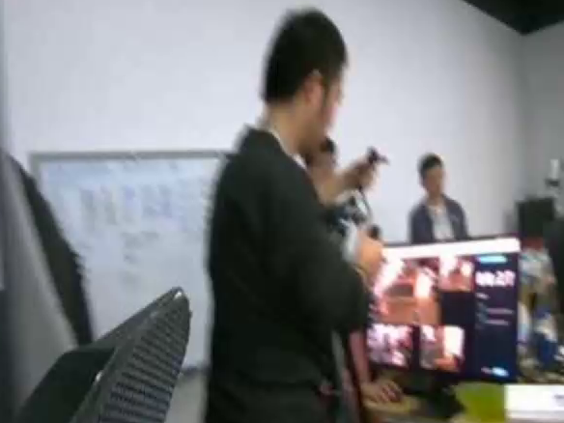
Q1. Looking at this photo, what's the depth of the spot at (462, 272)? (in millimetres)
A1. The estimated depth of the spot at (462, 272) from the camera is 1525 mm.

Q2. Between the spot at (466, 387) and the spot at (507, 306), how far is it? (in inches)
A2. The actual distance between the spot at (507, 306) and the spot at (466, 387) is close to 10.5 in.

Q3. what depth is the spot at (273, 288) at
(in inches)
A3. The spot at (273, 288) lies at roughly 38.6 in from the camera.

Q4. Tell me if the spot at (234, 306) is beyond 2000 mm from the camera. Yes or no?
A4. no

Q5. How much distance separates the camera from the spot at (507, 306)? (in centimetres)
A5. The spot at (507, 306) has a depth from the camera of 139.6 cm.

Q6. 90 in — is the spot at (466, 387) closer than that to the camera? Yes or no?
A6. yes

